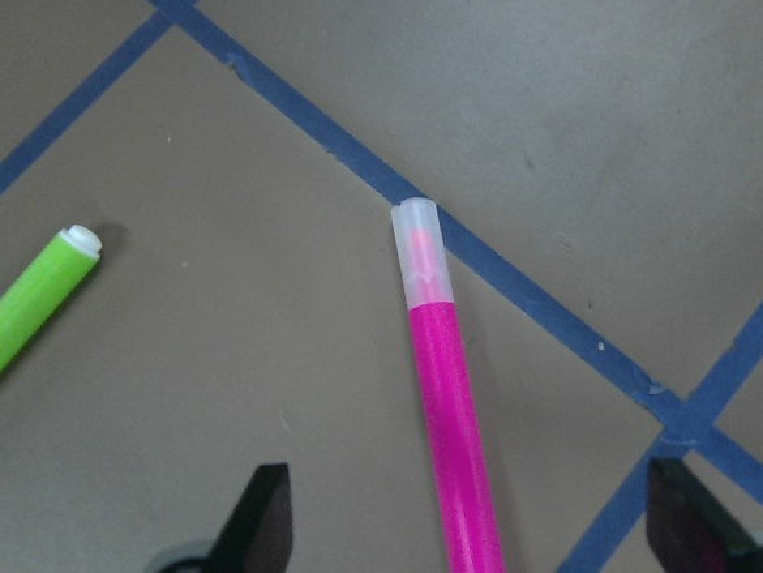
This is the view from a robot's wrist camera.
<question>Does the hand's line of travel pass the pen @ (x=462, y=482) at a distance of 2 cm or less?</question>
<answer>Yes</answer>
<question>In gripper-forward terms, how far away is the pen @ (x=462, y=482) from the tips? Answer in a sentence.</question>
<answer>Measured along the approach axis, the fingertips are short of the pen @ (x=462, y=482) by 1.7 cm.</answer>
